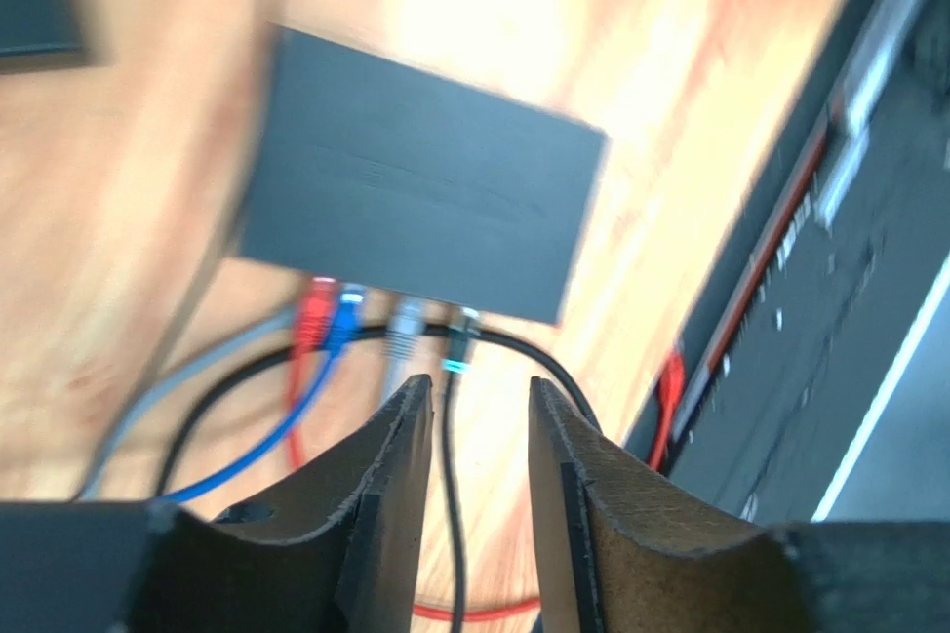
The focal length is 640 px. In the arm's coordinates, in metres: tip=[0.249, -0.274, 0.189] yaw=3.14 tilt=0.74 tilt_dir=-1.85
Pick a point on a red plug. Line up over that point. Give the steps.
Red plug: at (319, 300)
Going straight down, the gripper lands at: (398, 296)
Gap right in the image ≈ -0.037 m
Gap up in the image ≈ 0.000 m
Image right, in the arm's axes = (cos(yaw), sin(yaw)) = (cos(3.14), sin(3.14)) = (-1.000, 0.002)
Image up, in the arm's axes = (-sin(yaw), cos(yaw)) = (-0.002, -1.000)
Move = gap right × image right + gap up × image up = -0.037 × (-1.000, 0.002) + 0.000 × (-0.002, -1.000) = (0.037, 0.000) m
New position = tip + move = (0.249, -0.274) + (0.037, 0.000) = (0.286, -0.274) m
Distance to move = √(0.037² + 0.000²) = 0.037 m
Lined up to begin with (within 0.02 m)? 0.037 ≥ 0.02, so no
